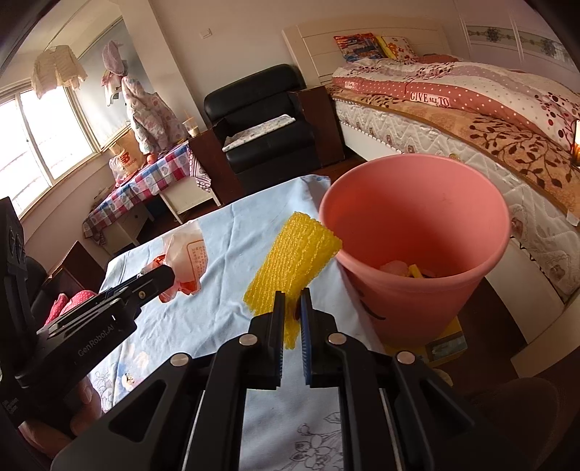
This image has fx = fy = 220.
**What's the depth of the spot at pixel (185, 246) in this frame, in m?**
The z-distance from the camera to the spot at pixel (185, 246) is 0.179 m.

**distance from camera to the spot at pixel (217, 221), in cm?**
The distance between the lens and the spot at pixel (217, 221) is 38.1 cm.

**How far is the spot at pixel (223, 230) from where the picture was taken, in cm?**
In this image, the depth of the spot at pixel (223, 230) is roughly 36.2 cm.

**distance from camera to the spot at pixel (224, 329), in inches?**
Relative to the camera, the spot at pixel (224, 329) sits at a depth of 8.6 in.

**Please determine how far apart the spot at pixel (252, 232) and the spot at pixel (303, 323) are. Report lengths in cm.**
Taking depth into account, the spot at pixel (252, 232) and the spot at pixel (303, 323) are 24.7 cm apart.

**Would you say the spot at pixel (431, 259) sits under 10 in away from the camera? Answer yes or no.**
No.

